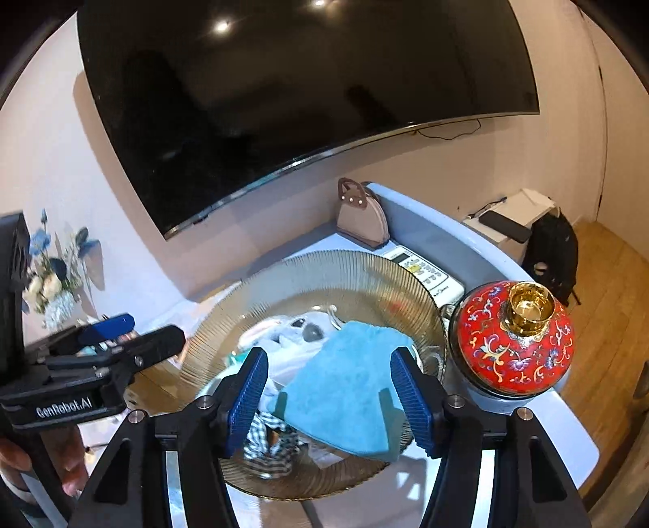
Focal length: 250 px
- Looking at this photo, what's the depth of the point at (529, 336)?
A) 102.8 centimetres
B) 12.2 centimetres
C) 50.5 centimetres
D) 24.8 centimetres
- B
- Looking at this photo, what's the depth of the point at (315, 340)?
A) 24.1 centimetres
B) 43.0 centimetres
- A
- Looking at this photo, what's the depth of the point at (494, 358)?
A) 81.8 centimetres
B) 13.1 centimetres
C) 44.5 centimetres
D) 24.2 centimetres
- B
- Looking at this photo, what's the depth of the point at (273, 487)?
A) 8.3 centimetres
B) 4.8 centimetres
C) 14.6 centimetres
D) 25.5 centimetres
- C
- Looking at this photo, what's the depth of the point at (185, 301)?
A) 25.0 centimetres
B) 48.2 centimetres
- B
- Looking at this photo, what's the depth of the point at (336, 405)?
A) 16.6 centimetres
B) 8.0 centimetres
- A
